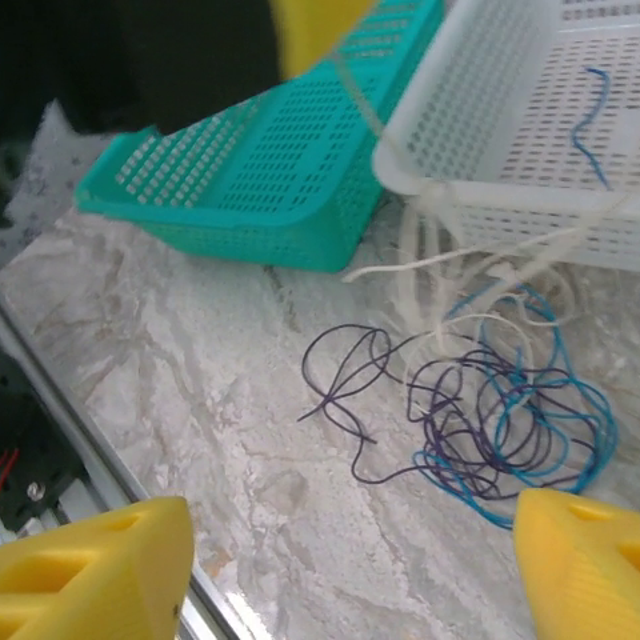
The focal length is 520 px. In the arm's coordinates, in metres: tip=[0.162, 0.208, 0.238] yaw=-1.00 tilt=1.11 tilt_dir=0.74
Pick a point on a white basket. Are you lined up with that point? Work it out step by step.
White basket: at (500, 90)
Going straight down, the gripper lands at: (499, 637)
Gap right in the image ≈ 0.082 m
Gap up in the image ≈ 0.394 m
Image right, in the arm's axes = (cos(yaw), sin(yaw)) = (cos(-1.00), sin(-1.00)) = (0.540, -0.841)
Image up, in the arm's axes = (-sin(yaw), cos(yaw)) = (0.841, 0.540)
Move = gap right × image right + gap up × image up = 0.082 × (0.540, -0.841) + 0.394 × (0.841, 0.540) = (0.376, 0.144) m
Target = tip + move = (0.162, 0.208) + (0.376, 0.144) = (0.538, 0.352) m
Distance to move = √(0.376² + 0.144²) = 0.403 m
Lined up (within 0.02 m)? 0.403 ≥ 0.02, so no
